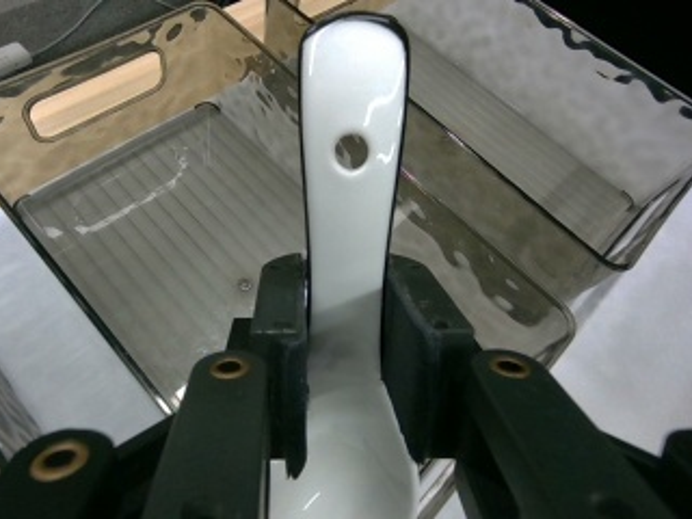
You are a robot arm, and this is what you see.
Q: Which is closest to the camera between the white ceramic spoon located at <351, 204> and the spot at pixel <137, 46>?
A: the white ceramic spoon located at <351, 204>
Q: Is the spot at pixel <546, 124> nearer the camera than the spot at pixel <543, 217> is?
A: no
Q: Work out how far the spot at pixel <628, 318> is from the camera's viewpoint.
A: ~314 mm
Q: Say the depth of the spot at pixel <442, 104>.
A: ~374 mm
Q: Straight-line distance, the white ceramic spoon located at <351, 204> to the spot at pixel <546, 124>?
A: ~341 mm
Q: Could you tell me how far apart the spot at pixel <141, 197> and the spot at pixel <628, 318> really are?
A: ~315 mm
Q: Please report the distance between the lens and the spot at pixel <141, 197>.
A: ~277 mm
